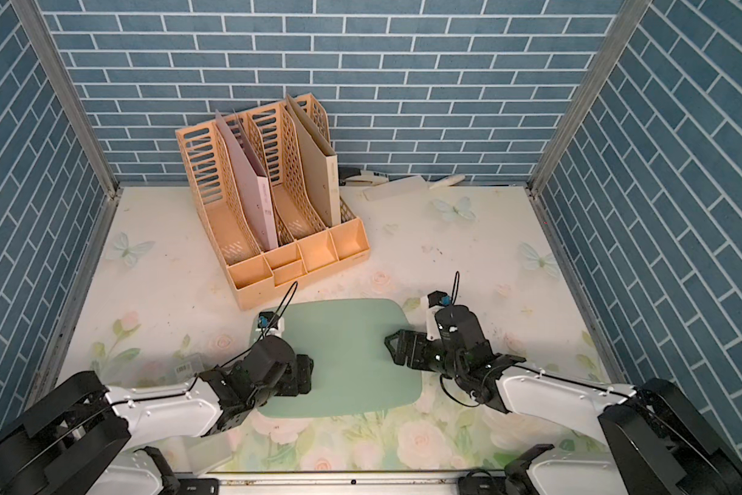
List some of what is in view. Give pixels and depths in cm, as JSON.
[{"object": "pink folder", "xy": [254, 185], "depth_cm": 83.1}, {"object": "peach plastic file organizer", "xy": [264, 178], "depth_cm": 82.4}, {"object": "beige folder", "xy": [322, 165], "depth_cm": 88.0}]
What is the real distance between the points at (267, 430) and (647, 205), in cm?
84.8
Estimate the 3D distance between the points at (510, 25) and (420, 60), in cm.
19.1
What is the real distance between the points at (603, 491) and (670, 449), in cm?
9.7
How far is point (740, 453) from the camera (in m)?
0.692
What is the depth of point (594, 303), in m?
1.048
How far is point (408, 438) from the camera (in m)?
0.822
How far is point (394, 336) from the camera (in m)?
0.864
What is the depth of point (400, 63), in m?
0.994
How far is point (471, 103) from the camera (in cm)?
107.6
